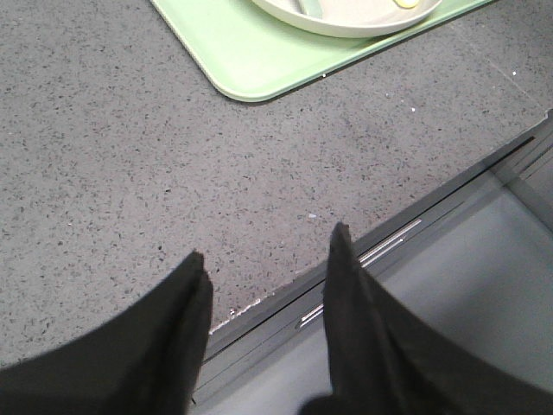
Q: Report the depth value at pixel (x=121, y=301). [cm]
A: Roughly 25.4 cm.
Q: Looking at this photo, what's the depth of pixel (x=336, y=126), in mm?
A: Approximately 339 mm.
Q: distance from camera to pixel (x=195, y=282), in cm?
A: Close to 10.3 cm.
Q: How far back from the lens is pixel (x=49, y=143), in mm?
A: Approximately 300 mm.
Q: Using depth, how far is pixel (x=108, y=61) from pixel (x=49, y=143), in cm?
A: Around 8.6 cm, point to point.
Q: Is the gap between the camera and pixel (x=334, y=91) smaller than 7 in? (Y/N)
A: N
